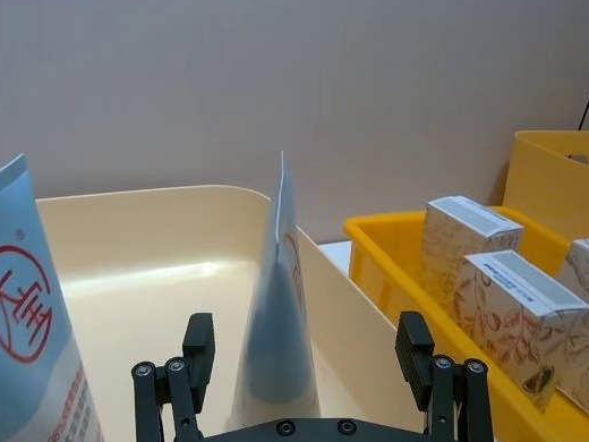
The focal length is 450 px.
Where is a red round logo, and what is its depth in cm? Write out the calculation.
Location: (14, 281)
Edges: (12, 246), (18, 360)
Size in pixels = √((18 - 12)² + (360 - 246)²) = 114 px
Physical size ≈ 3.6 cm
Distance from the camera = focal length · physical size / size in pixels = 450 · 3.6 / 114 = 14.2 cm
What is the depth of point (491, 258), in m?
0.265
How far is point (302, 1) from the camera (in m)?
0.364
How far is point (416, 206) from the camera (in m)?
0.521
